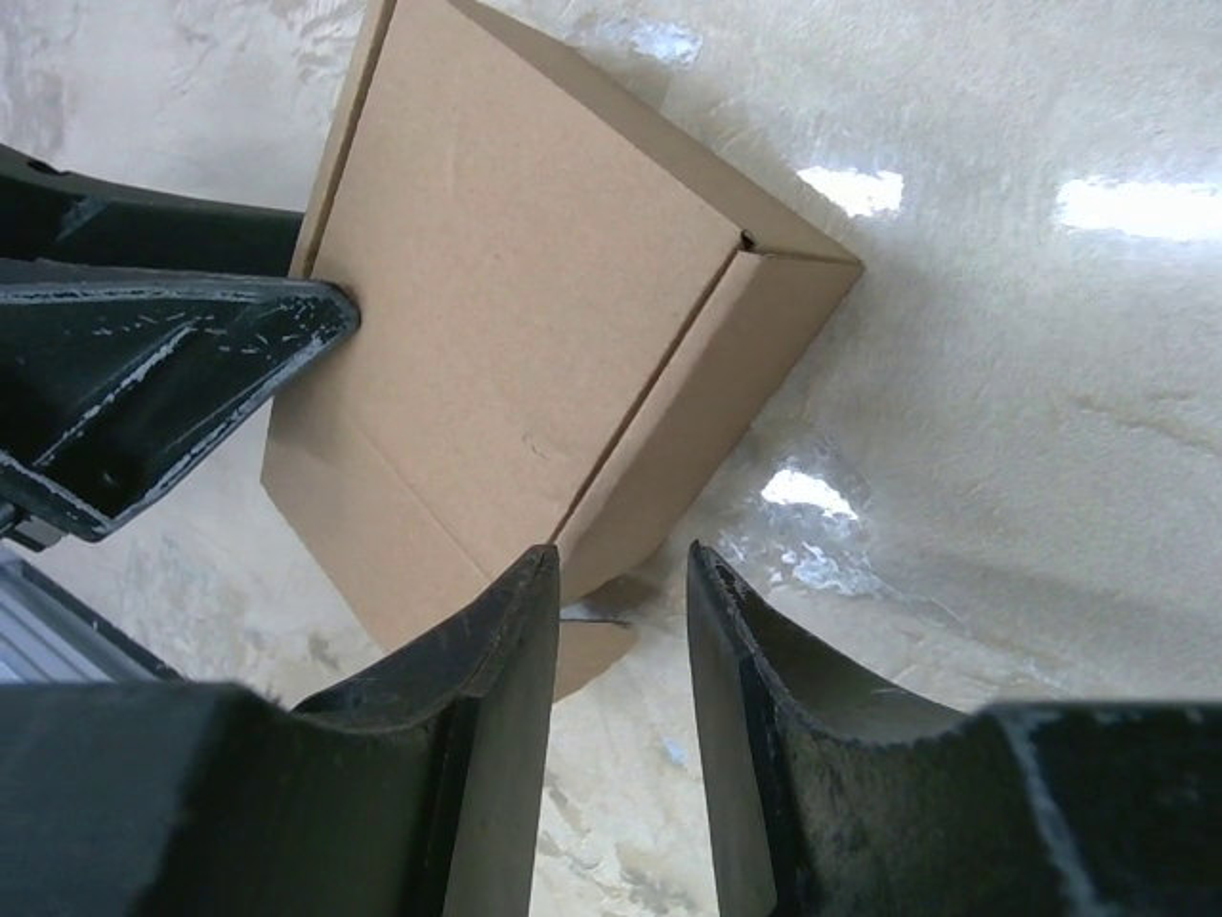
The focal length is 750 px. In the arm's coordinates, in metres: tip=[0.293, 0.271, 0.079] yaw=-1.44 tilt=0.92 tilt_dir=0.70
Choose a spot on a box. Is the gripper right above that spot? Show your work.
Box: pixel (587, 300)
Spot straight below the gripper: (762, 508)
Gap right in the image ≈ -0.007 m
Gap up in the image ≈ 0.051 m
Image right, in the arm's axes = (cos(yaw), sin(yaw)) = (cos(-1.44), sin(-1.44)) = (0.130, -0.991)
Image up, in the arm's axes = (-sin(yaw), cos(yaw)) = (0.991, 0.130)
Move = gap right · image right + gap up · image up = -0.007 · (0.130, -0.991) + 0.051 · (0.991, 0.130) = (0.050, 0.014) m
Target = tip + move = (0.293, 0.271) + (0.050, 0.014) = (0.343, 0.285) m
Length of the move = √(0.050² + 0.014²) = 0.052 m
Lined up (within 0.02 m)? 0.052 ≥ 0.02, so no
